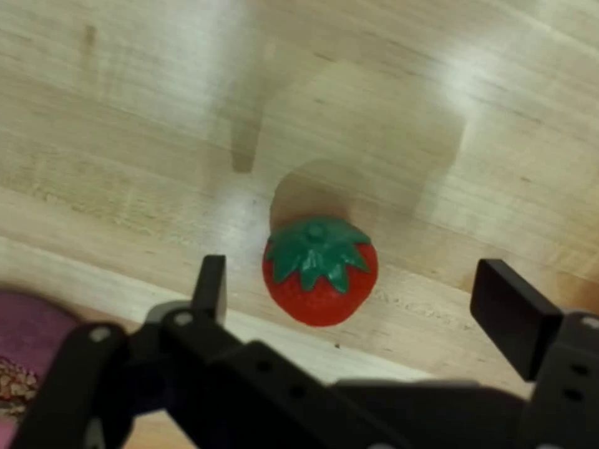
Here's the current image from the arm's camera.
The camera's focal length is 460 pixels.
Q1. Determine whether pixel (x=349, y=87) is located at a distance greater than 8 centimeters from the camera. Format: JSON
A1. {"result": true}

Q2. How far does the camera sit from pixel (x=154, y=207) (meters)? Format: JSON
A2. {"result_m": 0.196}

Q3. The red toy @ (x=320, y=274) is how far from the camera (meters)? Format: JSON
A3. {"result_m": 0.162}

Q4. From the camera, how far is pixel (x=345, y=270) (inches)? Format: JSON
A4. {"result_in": 6.4}

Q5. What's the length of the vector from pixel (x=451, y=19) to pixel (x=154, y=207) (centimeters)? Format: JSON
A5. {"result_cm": 13.6}

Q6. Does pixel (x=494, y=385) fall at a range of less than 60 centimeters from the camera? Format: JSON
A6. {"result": true}

